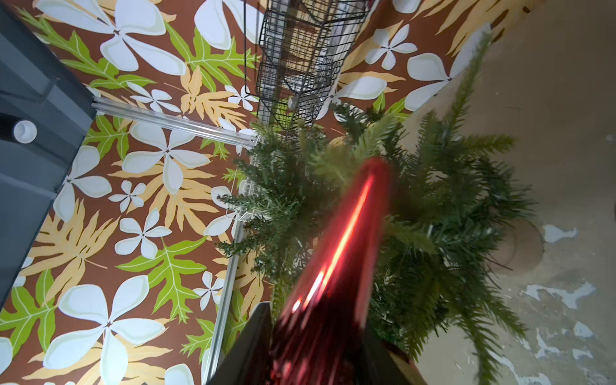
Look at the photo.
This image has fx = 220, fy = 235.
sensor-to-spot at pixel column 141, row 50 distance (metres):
0.510
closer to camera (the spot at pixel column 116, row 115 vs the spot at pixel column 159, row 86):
spot at pixel column 159, row 86
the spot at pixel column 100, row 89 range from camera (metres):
0.665
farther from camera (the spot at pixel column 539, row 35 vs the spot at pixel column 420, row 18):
spot at pixel column 420, row 18
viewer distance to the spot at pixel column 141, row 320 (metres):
0.616
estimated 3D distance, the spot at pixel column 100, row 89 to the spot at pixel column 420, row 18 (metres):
0.885
